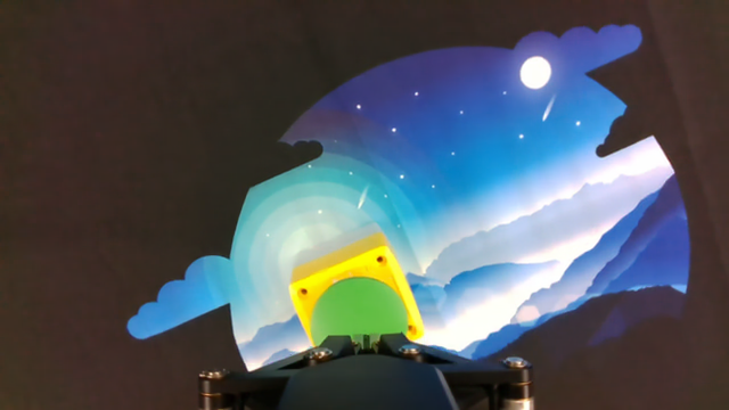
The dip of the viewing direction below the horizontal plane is 78 degrees.
